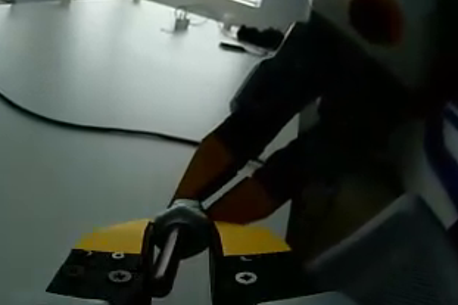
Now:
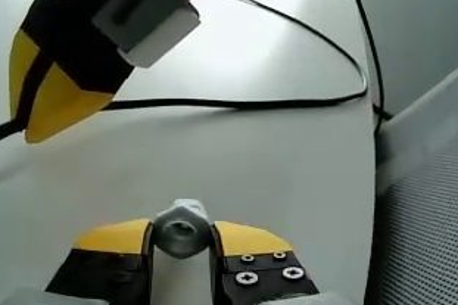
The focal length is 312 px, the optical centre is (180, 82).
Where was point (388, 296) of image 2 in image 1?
out of view
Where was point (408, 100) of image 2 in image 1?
hidden
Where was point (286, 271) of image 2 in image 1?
on the gripper
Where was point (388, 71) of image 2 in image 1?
hidden
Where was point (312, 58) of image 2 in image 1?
hidden
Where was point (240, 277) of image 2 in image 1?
on the gripper
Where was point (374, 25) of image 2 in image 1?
hidden
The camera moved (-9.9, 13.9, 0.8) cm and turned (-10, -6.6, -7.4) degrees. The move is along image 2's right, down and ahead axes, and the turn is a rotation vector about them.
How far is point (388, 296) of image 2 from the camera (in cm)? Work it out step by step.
In image 1: out of view, so can't triangulate
Estimated depth ≈ 13.3 cm
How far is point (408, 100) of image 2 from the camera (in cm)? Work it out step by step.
In image 1: hidden, so can't triangulate
Estimated depth ≈ 211.5 cm
